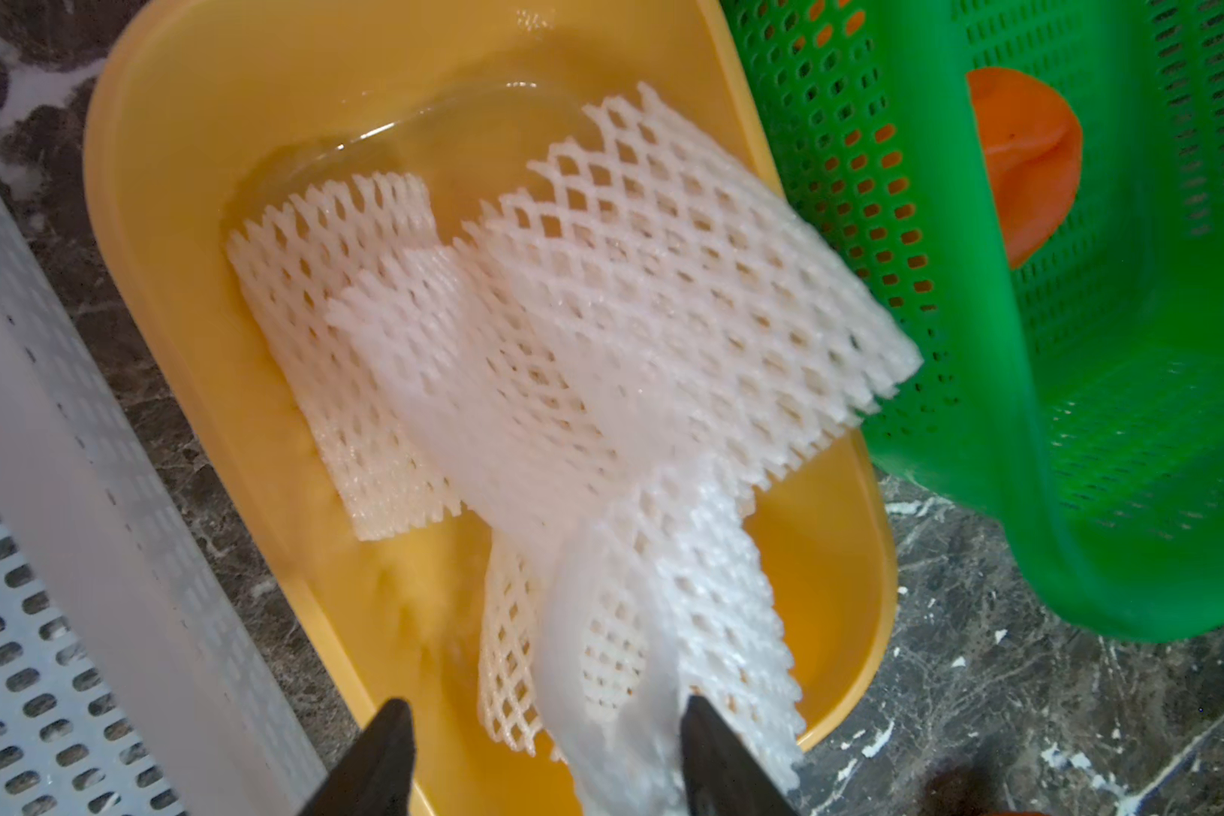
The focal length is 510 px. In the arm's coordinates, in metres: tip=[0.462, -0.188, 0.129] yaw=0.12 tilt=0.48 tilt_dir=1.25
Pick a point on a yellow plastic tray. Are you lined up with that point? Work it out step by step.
Yellow plastic tray: at (231, 83)
Spot straight below the gripper: (492, 591)
Gap right in the image ~ -0.069 m
Gap up in the image ~ 0.134 m
Image right, in the arm's axes = (cos(yaw), sin(yaw)) = (cos(0.12), sin(0.12)) = (0.993, 0.120)
Image up, in the arm's axes = (-sin(yaw), cos(yaw)) = (-0.120, 0.993)
Move = gap right * image right + gap up * image up = -0.069 * (0.993, 0.120) + 0.134 * (-0.120, 0.993) = (-0.085, 0.125) m
Target = tip + move = (0.462, -0.188) + (-0.085, 0.125) = (0.377, -0.063) m
Length of the move = sqrt((-0.085)**2 + 0.125**2) = 0.151 m
Lined up (within 0.02 m)? 0.151 >= 0.02, so no
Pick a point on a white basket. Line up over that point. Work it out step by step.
White basket: at (1, 790)
Spot straight below the gripper: (492, 591)
Gap right in the image ~ -0.159 m
Gap up in the image ~ -0.061 m
Image right, in the arm's axes = (cos(yaw), sin(yaw)) = (cos(0.12), sin(0.12)) = (0.993, 0.120)
Image up, in the arm's axes = (-sin(yaw), cos(yaw)) = (-0.120, 0.993)
Move = gap right * image right + gap up * image up = -0.159 * (0.993, 0.120) + (-0.061) * (-0.120, 0.993) = (-0.151, -0.080) m
Target = tip + move = (0.462, -0.188) + (-0.151, -0.080) = (0.311, -0.268) m
Length of the move = sqrt((-0.151)**2 + (-0.080)**2) = 0.171 m
Lined up before the move (within 0.02 m)? 0.171 >= 0.02, so no
